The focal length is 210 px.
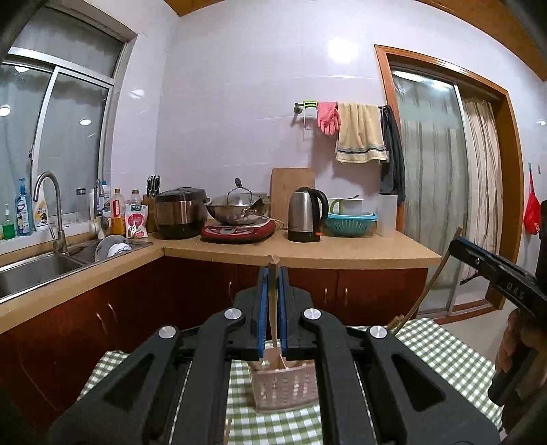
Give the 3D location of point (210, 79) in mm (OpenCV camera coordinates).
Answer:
(-469, -1045, 1249)

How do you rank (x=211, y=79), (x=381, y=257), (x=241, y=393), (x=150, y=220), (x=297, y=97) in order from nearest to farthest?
1. (x=241, y=393)
2. (x=381, y=257)
3. (x=150, y=220)
4. (x=297, y=97)
5. (x=211, y=79)

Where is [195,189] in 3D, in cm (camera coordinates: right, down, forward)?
(-41.6, -17.0, 105.9)

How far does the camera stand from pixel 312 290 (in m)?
0.718

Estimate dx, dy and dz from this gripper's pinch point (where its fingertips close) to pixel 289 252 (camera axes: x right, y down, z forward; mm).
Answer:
(57, 77, 633)

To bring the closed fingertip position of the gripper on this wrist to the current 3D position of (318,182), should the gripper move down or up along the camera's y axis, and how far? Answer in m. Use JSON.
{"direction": "up", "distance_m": 0.264}

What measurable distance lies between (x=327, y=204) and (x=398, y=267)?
14.88 inches

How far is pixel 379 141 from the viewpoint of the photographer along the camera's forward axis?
101.0 centimetres

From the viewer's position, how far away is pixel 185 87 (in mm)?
1293

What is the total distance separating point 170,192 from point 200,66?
1109mm

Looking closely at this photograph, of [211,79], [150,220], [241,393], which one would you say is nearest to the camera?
[241,393]

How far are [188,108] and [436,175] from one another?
195.3 centimetres

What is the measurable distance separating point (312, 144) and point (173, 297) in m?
1.119

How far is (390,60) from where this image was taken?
106.4 cm

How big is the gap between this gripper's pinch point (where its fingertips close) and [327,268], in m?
0.592

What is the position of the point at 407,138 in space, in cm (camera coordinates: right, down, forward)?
(101.5, -62.4, 127.8)

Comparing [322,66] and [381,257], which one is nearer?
[381,257]

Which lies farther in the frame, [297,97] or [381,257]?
[297,97]

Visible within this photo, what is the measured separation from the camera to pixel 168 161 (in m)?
1.392

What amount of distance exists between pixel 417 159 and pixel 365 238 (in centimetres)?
91.0

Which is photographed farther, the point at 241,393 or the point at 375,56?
the point at 375,56

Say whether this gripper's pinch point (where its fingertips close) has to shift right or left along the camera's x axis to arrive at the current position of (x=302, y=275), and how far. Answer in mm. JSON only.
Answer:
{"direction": "right", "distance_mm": 101}

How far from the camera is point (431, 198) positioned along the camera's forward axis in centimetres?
129.6

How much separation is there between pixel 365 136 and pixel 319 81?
48.2cm

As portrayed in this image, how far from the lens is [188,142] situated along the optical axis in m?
1.341

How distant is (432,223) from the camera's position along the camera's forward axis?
131.6 cm

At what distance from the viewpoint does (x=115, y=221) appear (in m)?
0.908
